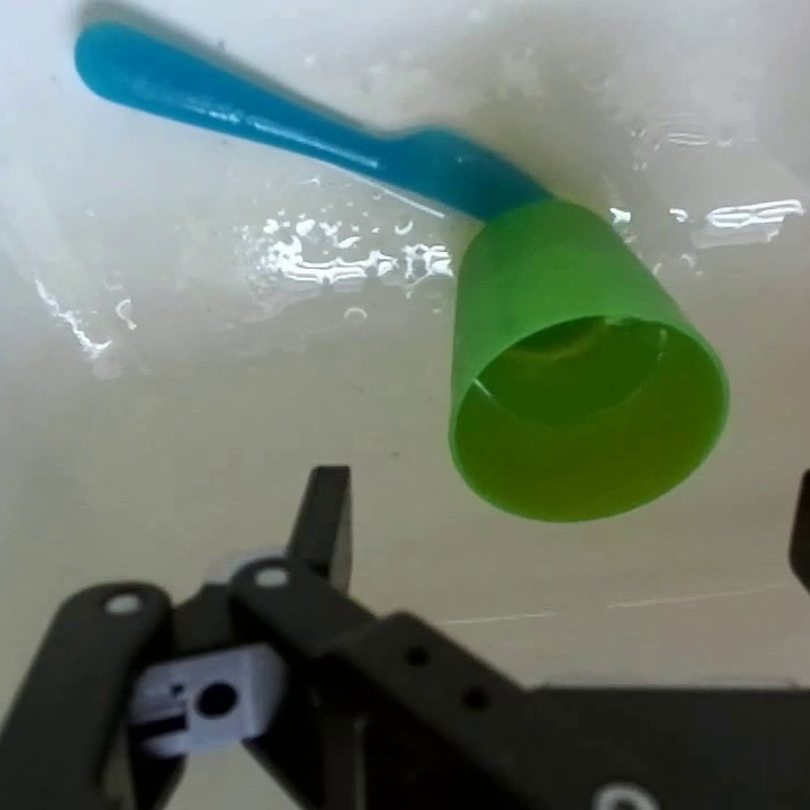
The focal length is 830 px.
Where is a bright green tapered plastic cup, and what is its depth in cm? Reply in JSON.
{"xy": [590, 380], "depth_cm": 27.0}
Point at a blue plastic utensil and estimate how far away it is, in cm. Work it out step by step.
Position in the image: (154, 74)
Edges: (76, 48), (547, 198)
Apparent span = √((547 - 76)² + (198 - 48)²) = 494 px
Physical span ≈ 14.9 cm
Distance from the camera = focal length · physical span / apparent span = 830 · 14.9 / 494 = 25.0 cm
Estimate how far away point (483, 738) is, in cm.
7.8
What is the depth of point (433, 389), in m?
0.319
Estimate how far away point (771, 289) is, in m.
0.296
